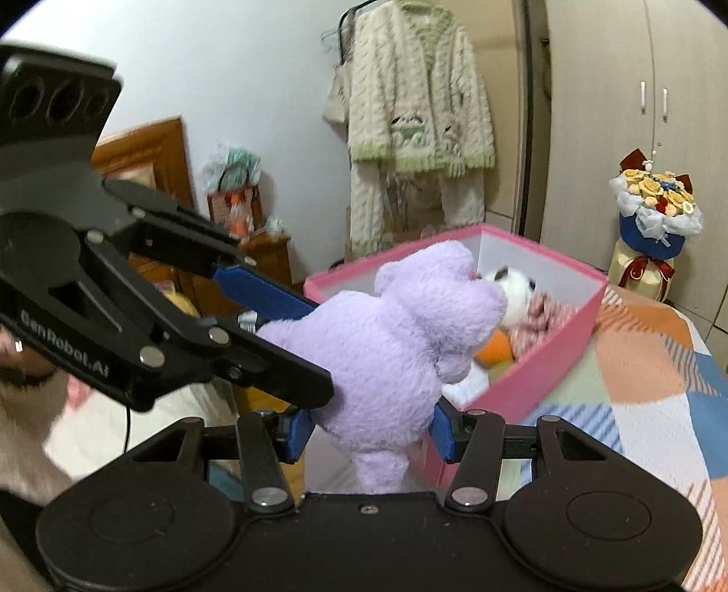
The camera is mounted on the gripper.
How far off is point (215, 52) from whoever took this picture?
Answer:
Approximately 97.4 cm
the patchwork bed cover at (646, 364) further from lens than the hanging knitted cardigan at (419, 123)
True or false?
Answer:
False
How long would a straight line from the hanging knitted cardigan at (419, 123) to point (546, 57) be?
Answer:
Approximately 64.0 cm
